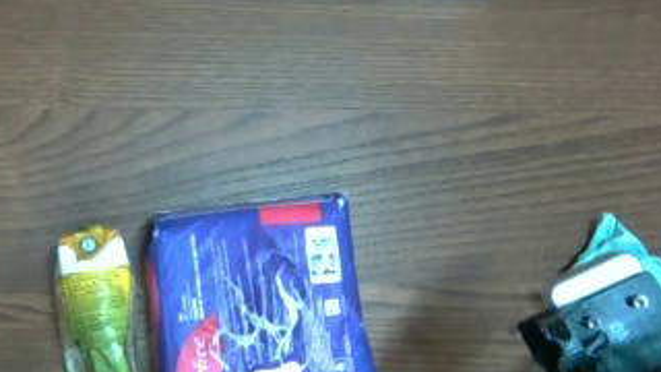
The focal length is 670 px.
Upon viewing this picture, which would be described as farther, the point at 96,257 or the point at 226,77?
the point at 226,77

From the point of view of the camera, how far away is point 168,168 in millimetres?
440

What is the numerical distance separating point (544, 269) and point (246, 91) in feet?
0.789

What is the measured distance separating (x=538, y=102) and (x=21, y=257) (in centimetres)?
38.0

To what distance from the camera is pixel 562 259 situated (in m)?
0.501

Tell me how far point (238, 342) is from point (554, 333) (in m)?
0.161

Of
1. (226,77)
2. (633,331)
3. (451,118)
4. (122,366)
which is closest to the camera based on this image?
(633,331)

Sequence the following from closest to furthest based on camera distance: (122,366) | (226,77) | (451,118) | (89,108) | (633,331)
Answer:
(633,331) → (122,366) → (89,108) → (226,77) → (451,118)

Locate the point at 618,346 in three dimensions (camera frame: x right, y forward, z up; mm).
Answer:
(121, 310, -69)

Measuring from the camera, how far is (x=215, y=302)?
0.374 metres

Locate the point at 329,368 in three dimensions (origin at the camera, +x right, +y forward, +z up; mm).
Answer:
(-2, 383, -103)

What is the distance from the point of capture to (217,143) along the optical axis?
45.2cm

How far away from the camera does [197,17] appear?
466 millimetres

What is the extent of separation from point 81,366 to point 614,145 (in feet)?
1.332

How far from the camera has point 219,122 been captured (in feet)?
1.493

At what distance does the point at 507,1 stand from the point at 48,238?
14.82 inches

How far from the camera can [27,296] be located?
39.9 cm

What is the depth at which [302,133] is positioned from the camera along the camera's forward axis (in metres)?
0.469

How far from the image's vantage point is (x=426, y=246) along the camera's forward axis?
0.477 m

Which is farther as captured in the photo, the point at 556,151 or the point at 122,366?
the point at 556,151

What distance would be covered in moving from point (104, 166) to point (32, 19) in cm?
11.6

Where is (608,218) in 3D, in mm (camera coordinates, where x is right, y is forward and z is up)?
(192, 513, -23)
